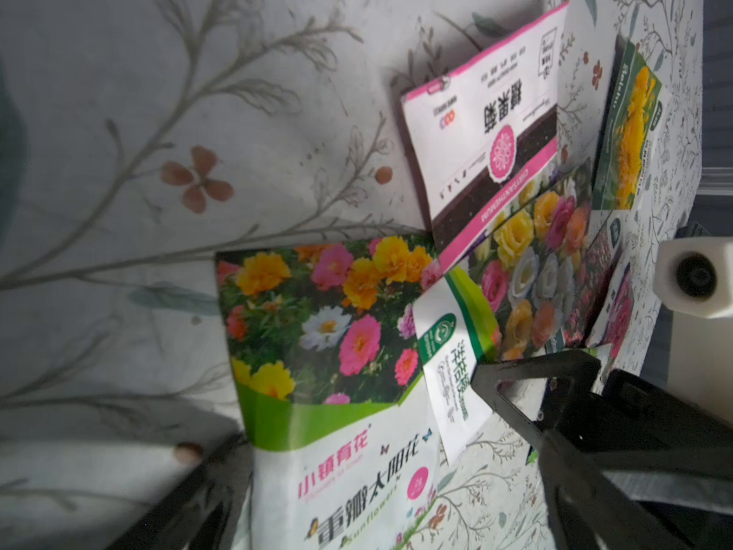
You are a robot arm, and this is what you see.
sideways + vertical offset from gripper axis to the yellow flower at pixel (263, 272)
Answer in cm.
Left by 3.6 cm and up by 4.8 cm

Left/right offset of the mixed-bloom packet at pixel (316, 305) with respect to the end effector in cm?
Left by 2.3 cm

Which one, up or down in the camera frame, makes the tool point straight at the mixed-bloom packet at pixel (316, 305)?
Up

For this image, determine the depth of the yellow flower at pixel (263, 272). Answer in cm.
~8.9 cm

